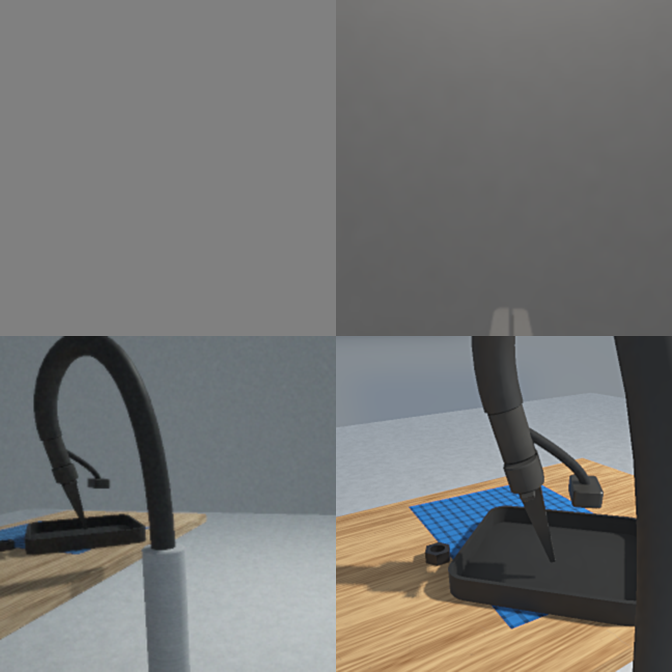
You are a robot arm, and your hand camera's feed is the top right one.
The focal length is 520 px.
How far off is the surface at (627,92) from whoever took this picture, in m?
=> Approx. 0.125 m
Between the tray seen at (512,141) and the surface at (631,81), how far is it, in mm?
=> Approx. 32 mm
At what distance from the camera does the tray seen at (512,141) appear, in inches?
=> Approx. 5.0 in
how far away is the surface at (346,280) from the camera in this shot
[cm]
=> Approx. 13.1 cm
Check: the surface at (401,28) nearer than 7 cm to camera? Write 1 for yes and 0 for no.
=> 0
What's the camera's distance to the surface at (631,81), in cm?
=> Approx. 12.4 cm
